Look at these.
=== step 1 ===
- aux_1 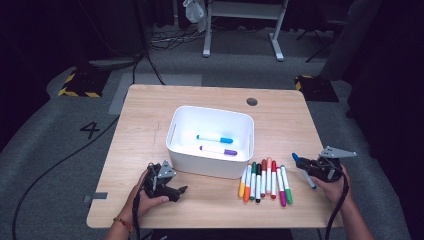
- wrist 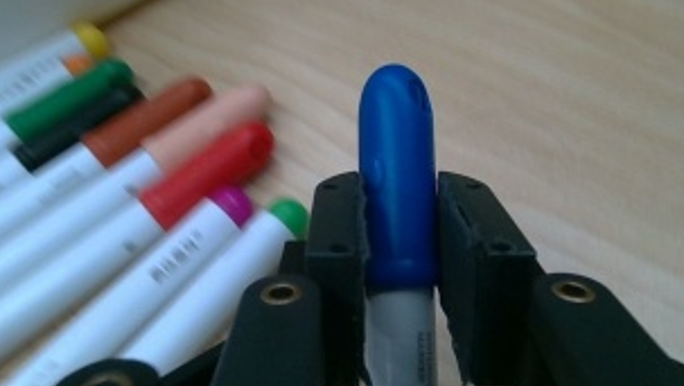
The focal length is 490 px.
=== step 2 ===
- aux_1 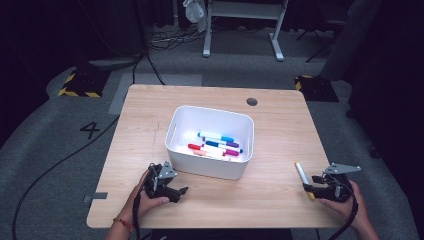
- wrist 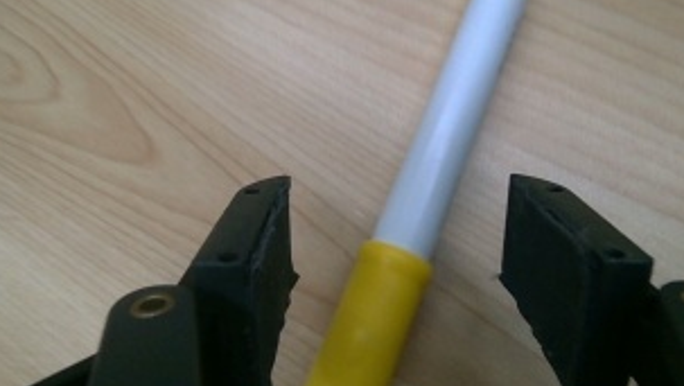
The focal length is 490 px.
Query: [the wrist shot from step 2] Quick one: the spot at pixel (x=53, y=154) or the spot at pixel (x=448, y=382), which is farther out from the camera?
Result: spot at pixel (x=53, y=154)
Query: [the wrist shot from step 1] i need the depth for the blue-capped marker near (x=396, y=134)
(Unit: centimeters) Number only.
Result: 10.3
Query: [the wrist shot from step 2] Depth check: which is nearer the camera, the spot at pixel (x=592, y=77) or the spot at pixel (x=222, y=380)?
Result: spot at pixel (x=222, y=380)
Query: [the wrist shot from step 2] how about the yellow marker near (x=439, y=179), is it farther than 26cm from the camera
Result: No
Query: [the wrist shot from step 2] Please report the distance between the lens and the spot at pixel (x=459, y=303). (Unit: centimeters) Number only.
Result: 11.9
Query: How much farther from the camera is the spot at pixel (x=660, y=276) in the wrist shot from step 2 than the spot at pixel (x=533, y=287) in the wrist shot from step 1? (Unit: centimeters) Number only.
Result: 4.8
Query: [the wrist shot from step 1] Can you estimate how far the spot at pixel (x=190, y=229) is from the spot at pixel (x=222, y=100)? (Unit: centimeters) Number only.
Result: 5.3
